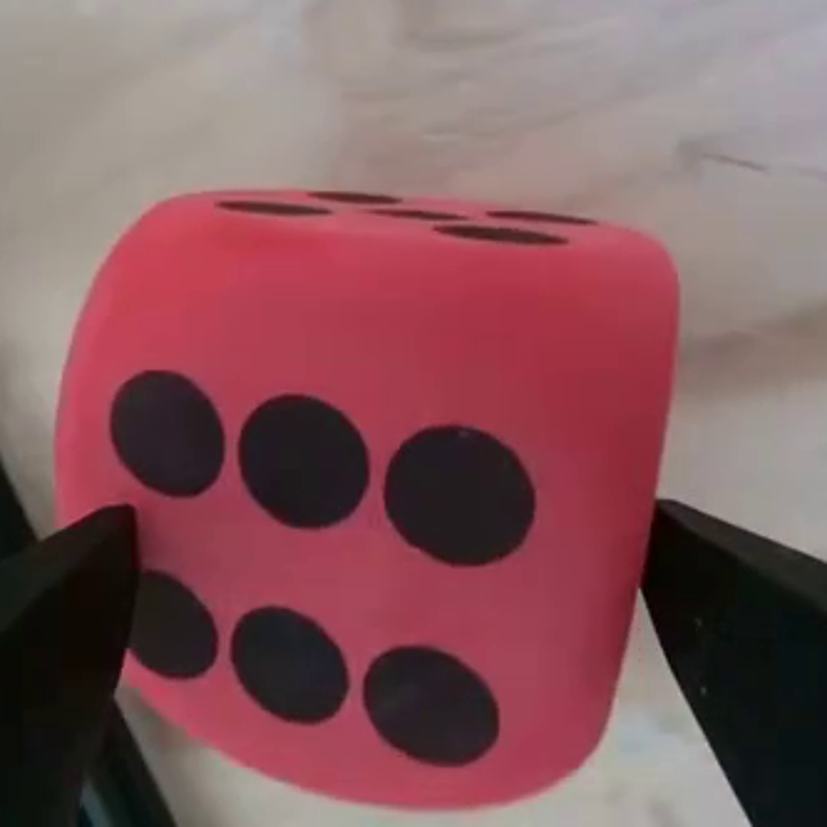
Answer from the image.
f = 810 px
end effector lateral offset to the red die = 0.4 centimeters left.
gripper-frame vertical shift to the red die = 1.0 centimeters up.
